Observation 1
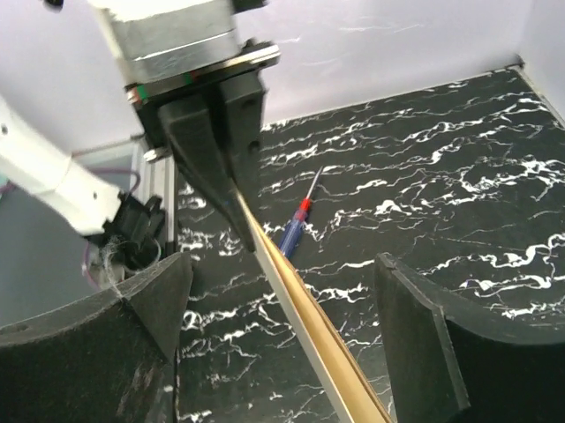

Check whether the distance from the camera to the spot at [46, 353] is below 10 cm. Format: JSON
{"answer": true}
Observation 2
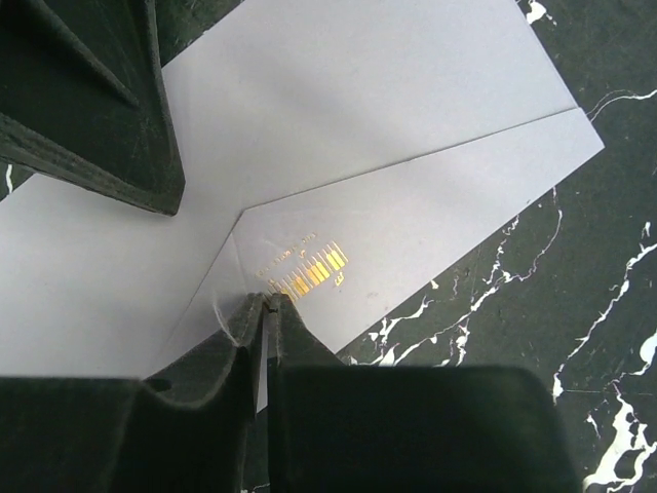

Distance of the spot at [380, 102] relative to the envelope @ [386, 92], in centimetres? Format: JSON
{"answer_cm": 0.4}
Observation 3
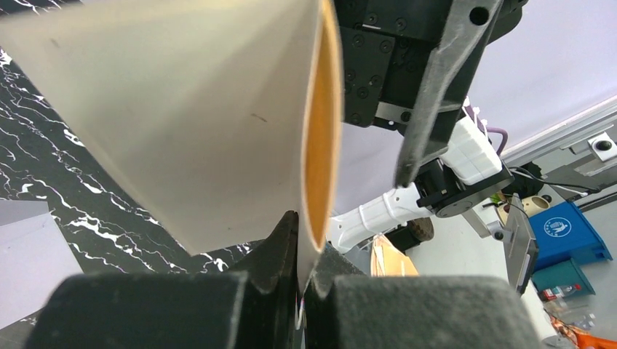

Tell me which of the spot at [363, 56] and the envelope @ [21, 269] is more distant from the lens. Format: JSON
{"answer": "envelope @ [21, 269]"}
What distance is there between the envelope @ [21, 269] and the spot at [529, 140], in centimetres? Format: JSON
{"answer_cm": 97.2}
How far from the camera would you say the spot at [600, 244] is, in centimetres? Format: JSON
{"answer_cm": 203.4}
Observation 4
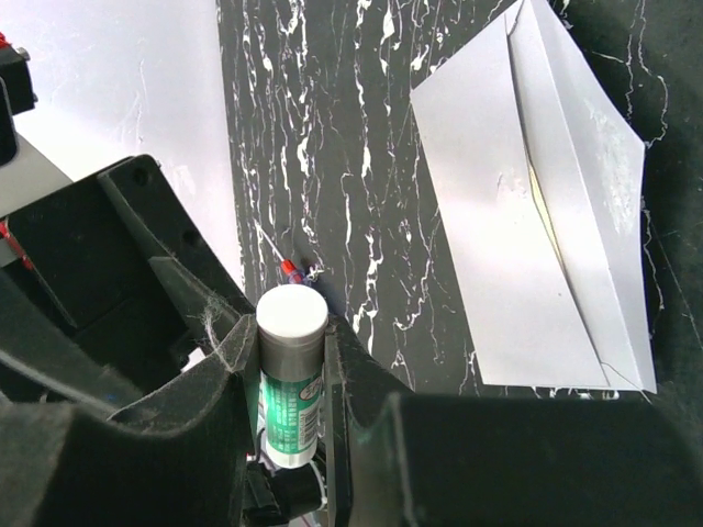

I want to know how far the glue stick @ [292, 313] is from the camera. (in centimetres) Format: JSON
{"answer_cm": 13.1}
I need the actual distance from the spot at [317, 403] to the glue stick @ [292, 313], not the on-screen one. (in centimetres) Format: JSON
{"answer_cm": 4.0}
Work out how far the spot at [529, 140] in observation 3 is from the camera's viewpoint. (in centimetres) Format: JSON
{"answer_cm": 74.5}
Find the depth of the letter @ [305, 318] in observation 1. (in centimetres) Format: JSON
{"answer_cm": 20.1}
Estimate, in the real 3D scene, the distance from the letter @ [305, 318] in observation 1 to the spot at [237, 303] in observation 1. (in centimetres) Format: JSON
{"answer_cm": 39.2}
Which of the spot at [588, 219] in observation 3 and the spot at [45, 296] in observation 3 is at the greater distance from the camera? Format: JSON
{"answer": "spot at [588, 219] in observation 3"}
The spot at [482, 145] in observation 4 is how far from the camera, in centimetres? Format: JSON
{"answer_cm": 30.8}
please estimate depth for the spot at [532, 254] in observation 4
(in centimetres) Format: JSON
{"answer_cm": 29.0}
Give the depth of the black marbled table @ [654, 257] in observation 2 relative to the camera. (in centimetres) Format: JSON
{"answer_cm": 17.4}
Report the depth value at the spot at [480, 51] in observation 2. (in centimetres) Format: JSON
{"answer_cm": 15.1}
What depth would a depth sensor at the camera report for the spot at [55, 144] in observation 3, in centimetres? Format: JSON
{"answer_cm": 46.3}
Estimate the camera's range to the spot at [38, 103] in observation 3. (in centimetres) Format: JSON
{"answer_cm": 47.4}
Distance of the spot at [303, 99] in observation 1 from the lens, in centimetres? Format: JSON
{"answer_cm": 79.5}
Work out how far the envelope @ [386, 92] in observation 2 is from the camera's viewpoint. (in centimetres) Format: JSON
{"answer_cm": 14.7}
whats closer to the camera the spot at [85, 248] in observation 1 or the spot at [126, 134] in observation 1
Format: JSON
{"answer": "spot at [85, 248] in observation 1"}
